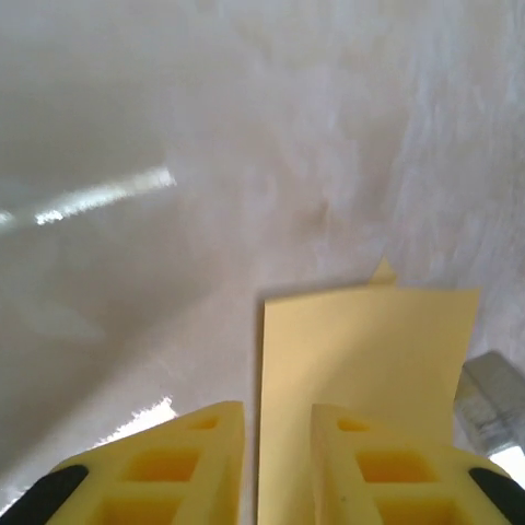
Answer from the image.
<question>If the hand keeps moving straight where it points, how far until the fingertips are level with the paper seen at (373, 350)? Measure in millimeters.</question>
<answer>76 millimetres</answer>
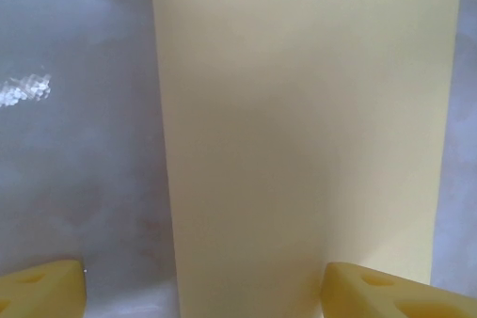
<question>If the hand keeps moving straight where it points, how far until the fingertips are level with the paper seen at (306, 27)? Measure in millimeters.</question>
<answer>23 millimetres</answer>
